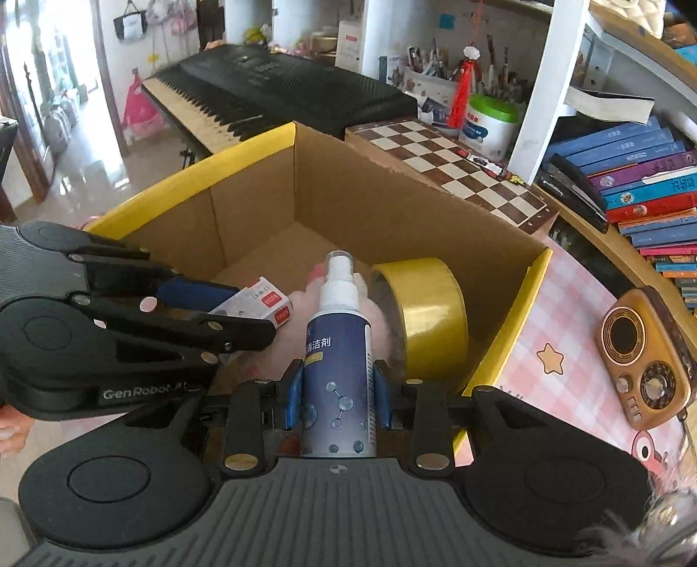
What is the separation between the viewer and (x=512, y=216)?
32.1 cm

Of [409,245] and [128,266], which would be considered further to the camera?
[409,245]

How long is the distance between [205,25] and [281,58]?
1.630m

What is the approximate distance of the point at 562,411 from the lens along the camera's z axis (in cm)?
22.8

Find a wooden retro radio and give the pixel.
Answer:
(643,358)

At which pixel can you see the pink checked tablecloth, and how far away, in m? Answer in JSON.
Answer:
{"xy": [566, 314], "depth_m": 0.299}

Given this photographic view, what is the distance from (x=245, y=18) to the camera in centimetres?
90.6

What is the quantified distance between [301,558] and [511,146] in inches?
23.97

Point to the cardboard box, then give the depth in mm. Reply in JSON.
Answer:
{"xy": [244, 151], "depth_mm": 242}

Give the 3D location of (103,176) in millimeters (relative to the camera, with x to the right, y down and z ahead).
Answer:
(-1689, -818, 1812)

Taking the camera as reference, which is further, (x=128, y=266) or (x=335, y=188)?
(x=335, y=188)

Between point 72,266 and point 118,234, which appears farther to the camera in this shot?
point 118,234

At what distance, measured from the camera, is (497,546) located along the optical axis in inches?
1.30

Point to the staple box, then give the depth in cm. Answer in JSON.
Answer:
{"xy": [257, 303], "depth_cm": 18.9}

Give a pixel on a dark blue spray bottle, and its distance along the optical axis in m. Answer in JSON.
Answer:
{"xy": [338, 375], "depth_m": 0.123}

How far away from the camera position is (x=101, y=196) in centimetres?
166.0

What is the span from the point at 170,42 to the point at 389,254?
7.971 feet

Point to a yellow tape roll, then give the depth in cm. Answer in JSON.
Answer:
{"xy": [429, 314], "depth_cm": 19.0}

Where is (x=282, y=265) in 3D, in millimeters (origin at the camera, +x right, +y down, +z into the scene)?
(-52, -24, 314)

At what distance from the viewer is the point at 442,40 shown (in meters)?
0.584

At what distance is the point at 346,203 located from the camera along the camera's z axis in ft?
0.935

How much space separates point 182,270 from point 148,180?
1920 mm

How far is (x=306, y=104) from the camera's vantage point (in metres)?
0.495
